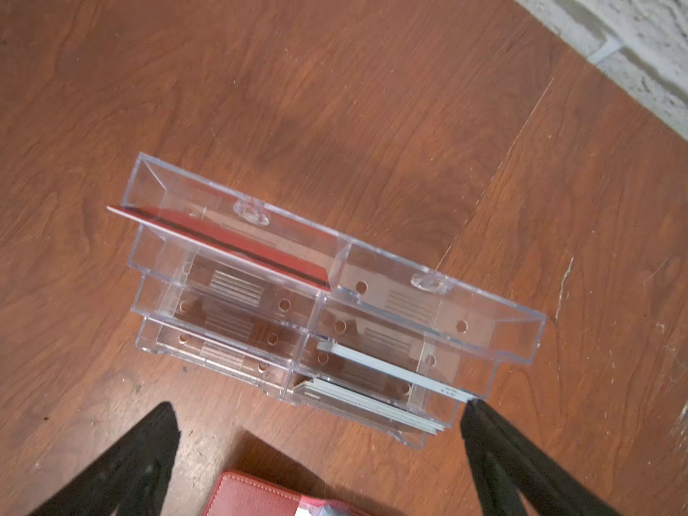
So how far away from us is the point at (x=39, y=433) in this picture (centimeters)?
roughly 18.8 centimeters
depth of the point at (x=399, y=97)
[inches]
roughly 9.7 inches
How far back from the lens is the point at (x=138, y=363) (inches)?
roughly 7.9 inches
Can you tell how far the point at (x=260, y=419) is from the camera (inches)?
roughly 8.4 inches
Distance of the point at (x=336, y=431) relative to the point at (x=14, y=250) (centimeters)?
roughly 26.8 centimeters
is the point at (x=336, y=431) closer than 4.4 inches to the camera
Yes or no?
no
